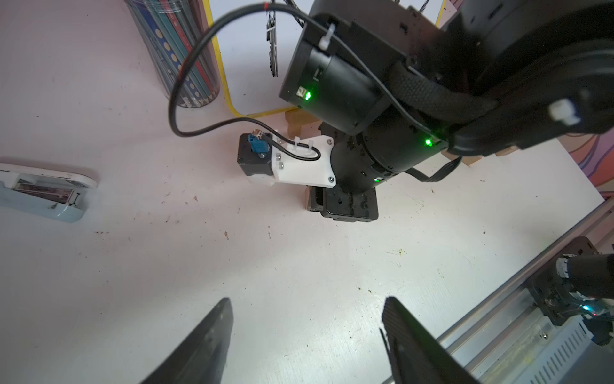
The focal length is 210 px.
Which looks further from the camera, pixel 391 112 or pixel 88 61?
pixel 88 61

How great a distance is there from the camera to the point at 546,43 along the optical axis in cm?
9.1

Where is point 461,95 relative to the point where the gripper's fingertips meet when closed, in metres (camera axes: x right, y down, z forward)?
(0.079, -0.095, 0.015)

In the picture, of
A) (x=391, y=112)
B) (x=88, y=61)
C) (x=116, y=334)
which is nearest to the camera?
(x=391, y=112)

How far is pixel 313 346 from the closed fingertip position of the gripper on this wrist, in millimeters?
211

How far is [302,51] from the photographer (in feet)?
0.40

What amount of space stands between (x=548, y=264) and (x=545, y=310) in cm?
7.8

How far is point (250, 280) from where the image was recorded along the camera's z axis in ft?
0.89

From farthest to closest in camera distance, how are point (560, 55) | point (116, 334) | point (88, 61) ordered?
point (88, 61) > point (116, 334) > point (560, 55)

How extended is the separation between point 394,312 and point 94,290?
310 millimetres

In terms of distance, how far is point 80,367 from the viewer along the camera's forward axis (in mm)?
211

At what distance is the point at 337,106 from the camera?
0.14m

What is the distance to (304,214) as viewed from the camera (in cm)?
31.5

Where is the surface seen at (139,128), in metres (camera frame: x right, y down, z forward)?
(-0.236, -0.079, 0.302)

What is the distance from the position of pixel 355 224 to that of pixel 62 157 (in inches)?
15.51

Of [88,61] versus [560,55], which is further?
[88,61]

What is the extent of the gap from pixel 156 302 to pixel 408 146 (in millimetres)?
298

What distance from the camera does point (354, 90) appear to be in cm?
13.1

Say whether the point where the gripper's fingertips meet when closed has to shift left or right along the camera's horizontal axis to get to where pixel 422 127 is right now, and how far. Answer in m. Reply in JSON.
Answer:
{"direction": "right", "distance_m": 0.072}

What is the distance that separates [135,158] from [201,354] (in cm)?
30.6

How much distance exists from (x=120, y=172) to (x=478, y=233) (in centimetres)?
55.8

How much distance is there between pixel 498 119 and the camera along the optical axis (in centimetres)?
10.9

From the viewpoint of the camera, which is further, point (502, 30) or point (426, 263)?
point (426, 263)

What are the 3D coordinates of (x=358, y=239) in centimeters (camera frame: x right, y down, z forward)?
(7.7, 7.1, 32.1)

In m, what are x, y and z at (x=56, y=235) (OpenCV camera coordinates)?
(-0.283, 0.049, 0.242)

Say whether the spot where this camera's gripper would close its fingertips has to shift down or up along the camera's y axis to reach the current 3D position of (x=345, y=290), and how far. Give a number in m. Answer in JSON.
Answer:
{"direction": "down", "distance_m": 0.079}

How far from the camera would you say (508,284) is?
13.89 inches
